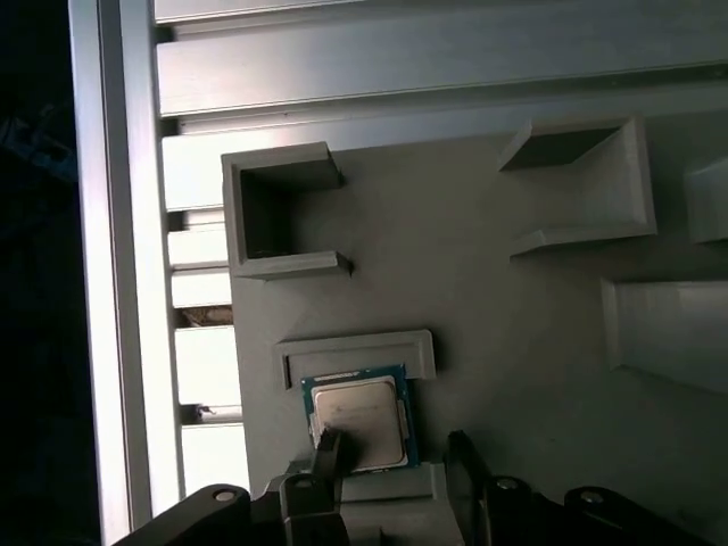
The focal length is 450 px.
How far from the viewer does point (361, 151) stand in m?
0.174

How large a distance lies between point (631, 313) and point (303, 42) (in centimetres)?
16.2

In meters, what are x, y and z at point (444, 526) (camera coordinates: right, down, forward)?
(0.031, 0.093, 0.170)

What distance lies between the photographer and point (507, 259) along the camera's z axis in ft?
0.556

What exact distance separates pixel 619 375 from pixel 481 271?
6.4 centimetres

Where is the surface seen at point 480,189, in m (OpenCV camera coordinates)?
(0.045, -0.035, 0.171)

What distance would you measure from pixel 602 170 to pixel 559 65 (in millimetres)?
58

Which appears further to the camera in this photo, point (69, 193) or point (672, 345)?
point (69, 193)

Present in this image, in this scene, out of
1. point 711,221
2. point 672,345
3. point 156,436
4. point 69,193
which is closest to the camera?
point 672,345

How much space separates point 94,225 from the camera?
0.187 meters

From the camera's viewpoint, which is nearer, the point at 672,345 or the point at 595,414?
the point at 672,345

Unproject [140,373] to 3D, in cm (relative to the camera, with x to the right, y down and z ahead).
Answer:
(-9.2, 3.8, 18.6)

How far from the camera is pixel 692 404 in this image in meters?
0.165

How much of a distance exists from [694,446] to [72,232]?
46.20 inches

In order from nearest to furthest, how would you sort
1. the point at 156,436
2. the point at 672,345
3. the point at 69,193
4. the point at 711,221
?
the point at 672,345 < the point at 711,221 < the point at 156,436 < the point at 69,193

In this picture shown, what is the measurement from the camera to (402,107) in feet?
0.600

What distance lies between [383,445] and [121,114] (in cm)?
17.2

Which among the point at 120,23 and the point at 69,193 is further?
the point at 69,193

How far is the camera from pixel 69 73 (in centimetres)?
104.6

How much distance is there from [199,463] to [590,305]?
6.55 inches

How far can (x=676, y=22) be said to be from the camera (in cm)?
17.5

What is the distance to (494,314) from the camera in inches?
6.68

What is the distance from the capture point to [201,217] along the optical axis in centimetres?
18.7
